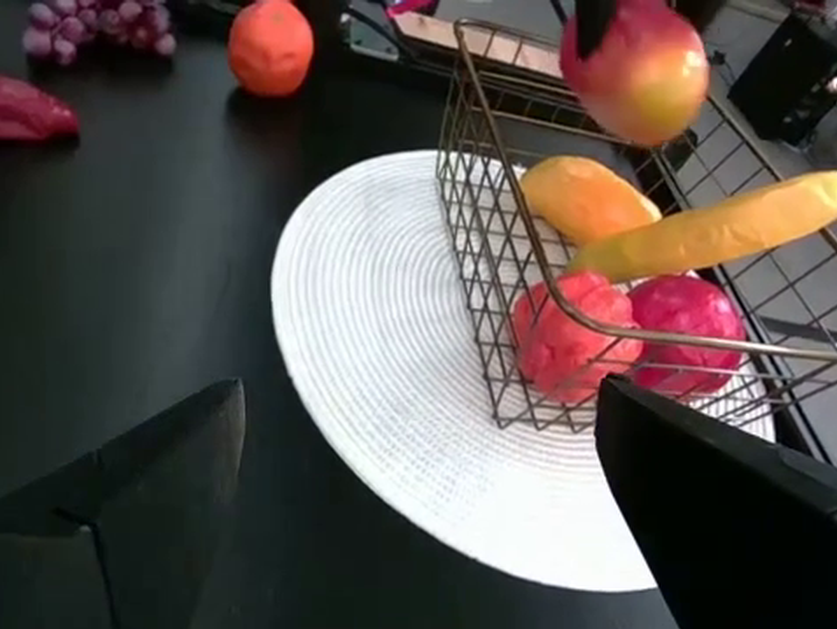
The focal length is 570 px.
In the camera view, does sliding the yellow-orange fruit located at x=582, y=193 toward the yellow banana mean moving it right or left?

Right.

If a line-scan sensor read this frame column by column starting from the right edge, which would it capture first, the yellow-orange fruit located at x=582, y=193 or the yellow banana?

The yellow banana.

